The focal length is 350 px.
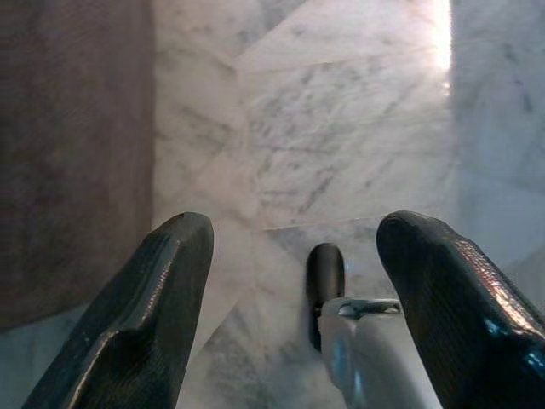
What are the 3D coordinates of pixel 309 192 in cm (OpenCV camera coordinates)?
(6.4, -2.4, 67.0)

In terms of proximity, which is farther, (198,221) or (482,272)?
(198,221)

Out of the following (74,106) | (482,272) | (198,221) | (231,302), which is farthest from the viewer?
(231,302)

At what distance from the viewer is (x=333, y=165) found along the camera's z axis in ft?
2.200

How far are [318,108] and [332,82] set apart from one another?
0.059 m

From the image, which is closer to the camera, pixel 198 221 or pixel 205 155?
pixel 198 221

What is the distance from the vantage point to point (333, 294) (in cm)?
61.7

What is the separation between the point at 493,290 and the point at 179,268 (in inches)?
2.39

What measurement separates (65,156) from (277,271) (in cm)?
42.9

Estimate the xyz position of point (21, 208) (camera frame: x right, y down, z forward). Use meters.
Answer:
(-0.214, 0.002, 0.289)

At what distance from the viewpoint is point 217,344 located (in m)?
0.665

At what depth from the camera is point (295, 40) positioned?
0.691 metres

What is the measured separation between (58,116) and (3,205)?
3.95 inches

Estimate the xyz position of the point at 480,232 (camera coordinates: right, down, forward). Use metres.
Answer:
(0.381, 0.050, 0.643)

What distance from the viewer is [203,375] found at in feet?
2.177

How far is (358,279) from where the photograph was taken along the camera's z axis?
25.69 inches

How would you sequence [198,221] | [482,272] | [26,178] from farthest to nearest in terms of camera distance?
1. [26,178]
2. [198,221]
3. [482,272]

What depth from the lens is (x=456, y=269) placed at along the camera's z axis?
0.222 feet

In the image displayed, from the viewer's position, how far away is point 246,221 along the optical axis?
676 millimetres

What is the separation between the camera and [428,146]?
66.0cm

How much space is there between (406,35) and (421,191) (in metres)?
0.310

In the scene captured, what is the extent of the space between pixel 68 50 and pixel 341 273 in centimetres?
52.5
